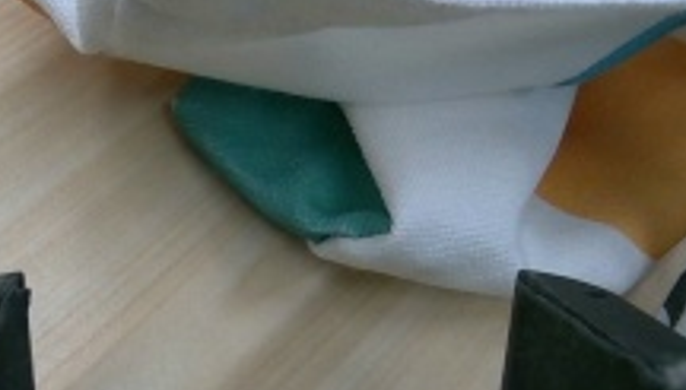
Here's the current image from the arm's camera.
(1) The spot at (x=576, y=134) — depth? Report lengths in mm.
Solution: That's 167 millimeters.
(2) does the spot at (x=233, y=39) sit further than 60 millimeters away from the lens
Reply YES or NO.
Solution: YES.
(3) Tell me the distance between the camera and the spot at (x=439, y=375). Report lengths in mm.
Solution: It's roughly 139 millimeters from the lens.
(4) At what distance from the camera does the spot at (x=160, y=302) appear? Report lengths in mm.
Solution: Looks like 127 millimeters.
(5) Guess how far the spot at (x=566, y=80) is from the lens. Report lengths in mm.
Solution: About 137 millimeters from the camera.
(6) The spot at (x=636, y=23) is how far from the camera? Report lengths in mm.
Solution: Somewhere near 109 millimeters.
